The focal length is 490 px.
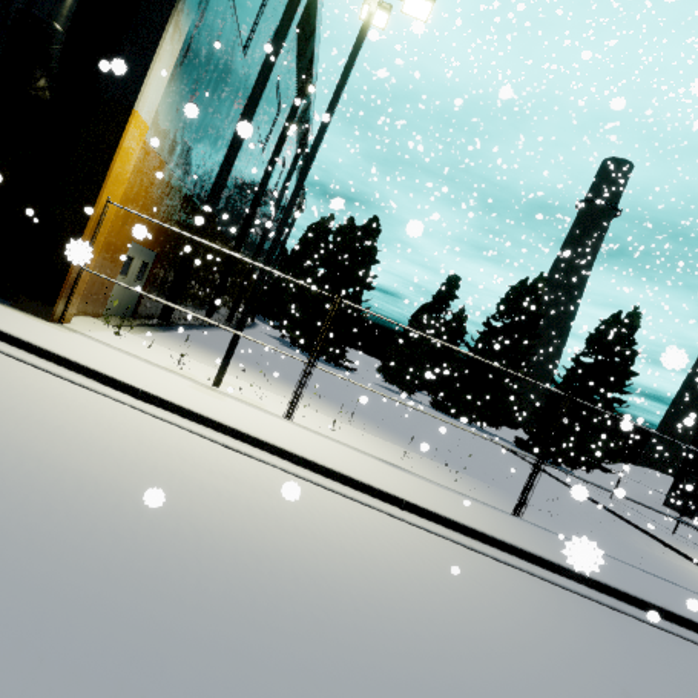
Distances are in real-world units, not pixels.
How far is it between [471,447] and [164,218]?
17.6 m

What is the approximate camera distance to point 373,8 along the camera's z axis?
1100 cm

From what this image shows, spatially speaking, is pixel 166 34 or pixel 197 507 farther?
pixel 166 34

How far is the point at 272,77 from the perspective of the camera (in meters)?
20.3

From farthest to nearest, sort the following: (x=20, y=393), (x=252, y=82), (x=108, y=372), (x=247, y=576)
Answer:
(x=252, y=82), (x=108, y=372), (x=20, y=393), (x=247, y=576)

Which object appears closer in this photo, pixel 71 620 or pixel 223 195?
pixel 71 620

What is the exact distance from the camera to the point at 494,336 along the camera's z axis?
41.6 meters

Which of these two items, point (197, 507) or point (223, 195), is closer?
point (197, 507)

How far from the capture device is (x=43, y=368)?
298 inches

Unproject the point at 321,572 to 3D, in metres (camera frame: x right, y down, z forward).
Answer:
(-0.32, 2.40, 5.27)

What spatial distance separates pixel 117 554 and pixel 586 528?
13858mm

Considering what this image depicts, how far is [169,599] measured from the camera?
3.69 metres

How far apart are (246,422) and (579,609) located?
20.2 ft

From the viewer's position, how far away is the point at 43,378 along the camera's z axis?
23.9 feet

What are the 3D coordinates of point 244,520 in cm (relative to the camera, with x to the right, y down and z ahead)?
(-124, 200, 563)

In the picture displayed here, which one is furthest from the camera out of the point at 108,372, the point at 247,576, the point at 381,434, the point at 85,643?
the point at 381,434

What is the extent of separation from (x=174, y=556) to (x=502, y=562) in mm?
6215

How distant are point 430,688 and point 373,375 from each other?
61.9 m

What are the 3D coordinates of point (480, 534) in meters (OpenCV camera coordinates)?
(2.25, 3.26, 8.96)

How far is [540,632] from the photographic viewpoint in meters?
6.47

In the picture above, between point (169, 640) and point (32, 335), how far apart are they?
7.26m

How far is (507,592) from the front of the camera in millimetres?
7310

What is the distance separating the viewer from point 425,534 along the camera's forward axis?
8.26m
